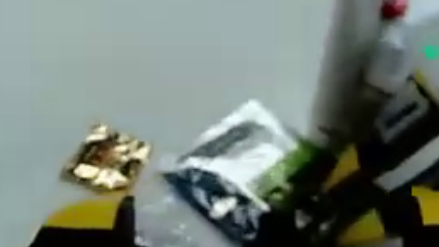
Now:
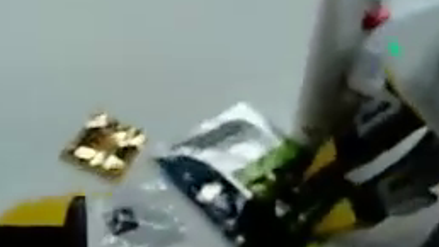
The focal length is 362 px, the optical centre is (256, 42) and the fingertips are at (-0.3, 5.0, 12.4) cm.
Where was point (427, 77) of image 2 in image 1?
out of view
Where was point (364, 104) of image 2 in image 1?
[387, 105]
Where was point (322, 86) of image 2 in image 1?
[340, 81]
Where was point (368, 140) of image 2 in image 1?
[394, 146]
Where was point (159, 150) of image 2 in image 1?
[165, 164]
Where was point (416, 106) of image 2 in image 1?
out of view
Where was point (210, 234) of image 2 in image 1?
out of view
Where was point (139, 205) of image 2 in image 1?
[148, 227]
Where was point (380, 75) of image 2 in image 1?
[403, 71]
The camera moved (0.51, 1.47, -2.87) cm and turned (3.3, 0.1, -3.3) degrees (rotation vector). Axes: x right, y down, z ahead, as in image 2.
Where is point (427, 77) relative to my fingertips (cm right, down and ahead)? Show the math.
Match in image 1: out of view, so can't triangulate
Depth by eye ≈ 15.8 cm
Right of the camera ≈ 8.1 cm
Down from the camera ≈ 1.6 cm
Offset = (right, down, depth) - fingertips = (8.1, 1.6, 15.8) - (-0.3, 5.0, 12.4) = (8.4, -3.4, 3.4) cm
Is that point where the fingertips would close? no
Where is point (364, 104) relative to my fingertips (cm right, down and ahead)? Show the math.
Match in image 1: (387, 105)
Lens distortion: small
Without the rotation = (387, 105) rotated by (-3.3, -0.1, 3.3) degrees = (383, 134)
Shift in y = 134 - 104 = 30 px
Pixels from centre = 134 - 42 = 92 px
Depth = (focal length · move down - pixels from centre · move ahead) / shift = (362 · 1.47 - 92 · (-2.87)) / 30 = (532.14 - (-264.04)) / 30 = 796.18 / 30 = 26.5 cm
Right of the camera ≈ 8.3 cm
Down from the camera ≈ 4.7 cm
Offset = (right, down, depth) - fingertips = (8.3, 4.7, 26.5) - (-0.3, 5.0, 12.4) = (8.6, -0.3, 14.1) cm
Is that point where the fingertips would close? no
